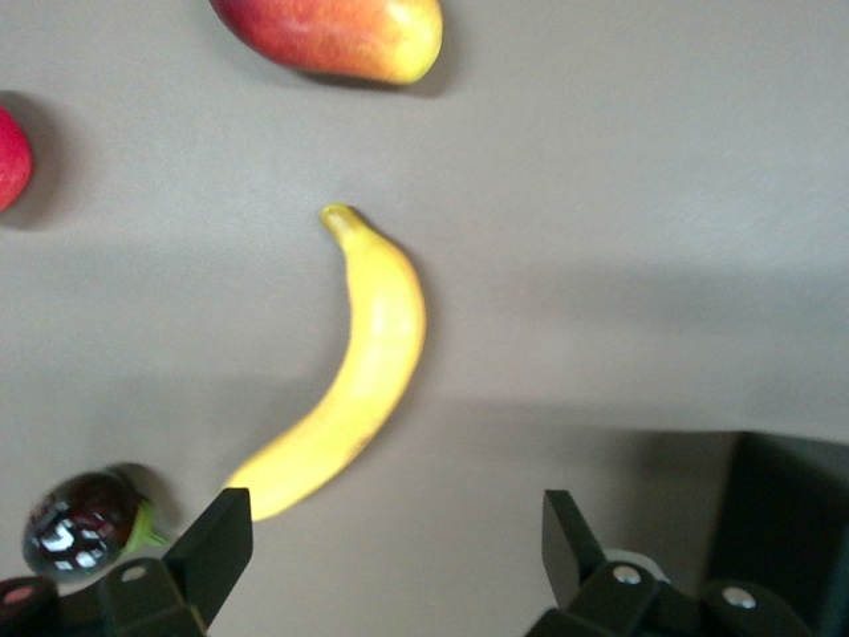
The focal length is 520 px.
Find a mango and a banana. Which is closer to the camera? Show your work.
Mango: pixel (332, 29), depth ≈ 23.3 cm
Banana: pixel (366, 372), depth ≈ 26.3 cm
Compare the depths: 23.3 < 26.3
Closer to the camera: mango
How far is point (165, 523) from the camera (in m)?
0.330
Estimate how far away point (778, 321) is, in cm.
28.1
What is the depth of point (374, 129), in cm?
28.3
